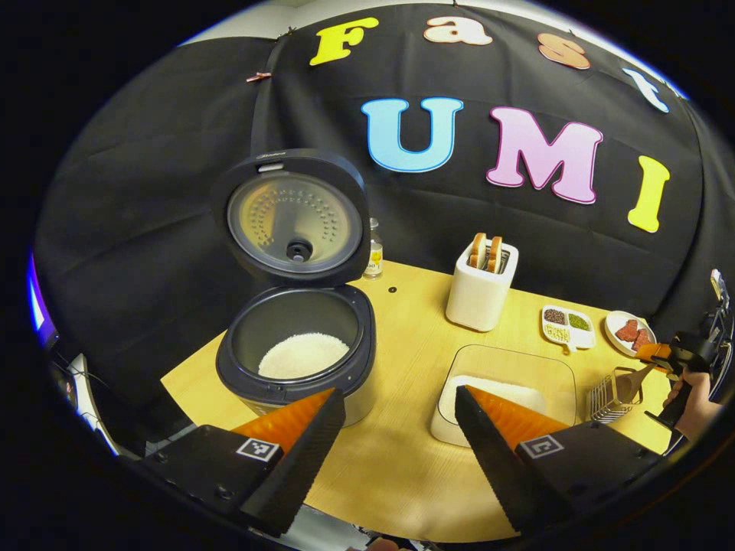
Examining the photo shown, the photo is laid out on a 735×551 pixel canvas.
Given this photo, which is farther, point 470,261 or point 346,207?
point 470,261

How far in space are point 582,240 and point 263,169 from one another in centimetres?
85.1

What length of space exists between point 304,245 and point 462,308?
1.183 feet

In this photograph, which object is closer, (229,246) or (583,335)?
(229,246)

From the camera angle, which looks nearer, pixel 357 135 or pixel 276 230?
pixel 276 230

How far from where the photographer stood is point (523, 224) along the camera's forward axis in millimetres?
624

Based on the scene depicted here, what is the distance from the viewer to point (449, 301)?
53.7cm

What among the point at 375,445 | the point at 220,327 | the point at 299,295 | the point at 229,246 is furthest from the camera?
the point at 220,327

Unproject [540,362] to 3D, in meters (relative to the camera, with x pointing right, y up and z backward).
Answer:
(0.294, -0.172, -0.321)

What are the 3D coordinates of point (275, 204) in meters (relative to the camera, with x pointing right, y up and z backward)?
(-0.132, 0.112, -0.315)

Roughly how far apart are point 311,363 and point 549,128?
908 mm

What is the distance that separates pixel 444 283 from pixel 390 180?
41.9cm

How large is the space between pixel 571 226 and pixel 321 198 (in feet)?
2.393

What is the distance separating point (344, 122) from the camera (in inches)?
28.16

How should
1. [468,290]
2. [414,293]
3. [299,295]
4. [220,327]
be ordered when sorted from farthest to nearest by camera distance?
[220,327]
[414,293]
[468,290]
[299,295]

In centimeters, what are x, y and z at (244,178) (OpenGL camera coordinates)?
(-15.8, 13.7, -25.8)

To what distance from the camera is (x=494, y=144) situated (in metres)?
0.553

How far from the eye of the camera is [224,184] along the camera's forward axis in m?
0.261

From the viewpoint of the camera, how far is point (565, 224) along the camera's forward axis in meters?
0.555

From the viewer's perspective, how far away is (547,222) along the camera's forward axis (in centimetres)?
58.2

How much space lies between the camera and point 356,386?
253mm

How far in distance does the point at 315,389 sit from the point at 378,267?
0.528m

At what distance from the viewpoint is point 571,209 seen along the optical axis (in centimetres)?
52.6
